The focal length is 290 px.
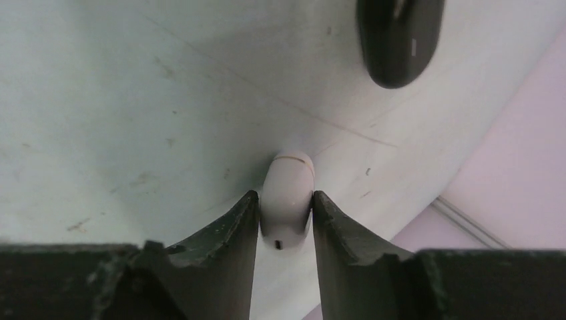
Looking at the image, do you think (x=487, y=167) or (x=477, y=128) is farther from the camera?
(x=487, y=167)

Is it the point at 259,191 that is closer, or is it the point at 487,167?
the point at 259,191

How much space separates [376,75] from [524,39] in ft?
1.107

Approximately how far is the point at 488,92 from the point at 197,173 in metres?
0.426

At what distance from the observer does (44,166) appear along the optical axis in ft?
0.258

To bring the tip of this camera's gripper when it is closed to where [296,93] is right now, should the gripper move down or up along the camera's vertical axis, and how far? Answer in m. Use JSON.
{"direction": "up", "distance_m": 0.048}

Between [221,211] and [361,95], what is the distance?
0.335 feet

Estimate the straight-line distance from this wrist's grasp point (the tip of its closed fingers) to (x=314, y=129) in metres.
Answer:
0.039

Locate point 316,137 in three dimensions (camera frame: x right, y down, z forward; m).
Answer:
(0.018, -0.013, 0.164)

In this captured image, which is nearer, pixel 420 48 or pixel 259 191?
pixel 420 48

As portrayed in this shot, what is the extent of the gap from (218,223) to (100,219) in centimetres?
4.3

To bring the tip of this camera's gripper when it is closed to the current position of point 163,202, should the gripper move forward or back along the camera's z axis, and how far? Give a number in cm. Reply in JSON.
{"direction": "back", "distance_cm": 3.3}

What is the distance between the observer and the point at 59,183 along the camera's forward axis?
84 millimetres

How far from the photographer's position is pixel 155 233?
0.409ft

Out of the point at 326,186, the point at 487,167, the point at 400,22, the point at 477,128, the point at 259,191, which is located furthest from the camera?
the point at 487,167

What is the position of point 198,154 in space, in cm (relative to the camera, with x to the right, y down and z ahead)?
(-3.4, -0.2, 11.4)

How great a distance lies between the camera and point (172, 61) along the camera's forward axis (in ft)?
0.277

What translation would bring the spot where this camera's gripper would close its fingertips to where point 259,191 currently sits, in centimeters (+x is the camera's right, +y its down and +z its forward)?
(-1.4, -0.1, 1.0)

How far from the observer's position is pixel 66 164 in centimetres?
8.2

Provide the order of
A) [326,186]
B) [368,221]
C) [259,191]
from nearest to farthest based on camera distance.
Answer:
[259,191] < [326,186] < [368,221]

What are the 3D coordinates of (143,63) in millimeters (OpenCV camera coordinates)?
(-40, -27, 80)

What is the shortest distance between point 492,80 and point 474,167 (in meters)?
0.351

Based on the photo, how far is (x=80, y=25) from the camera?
6.5 centimetres

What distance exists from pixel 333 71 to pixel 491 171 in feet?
2.128

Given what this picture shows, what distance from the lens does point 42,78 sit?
67mm

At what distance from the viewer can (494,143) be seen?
0.594 m

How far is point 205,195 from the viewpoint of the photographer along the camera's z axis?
13.1cm
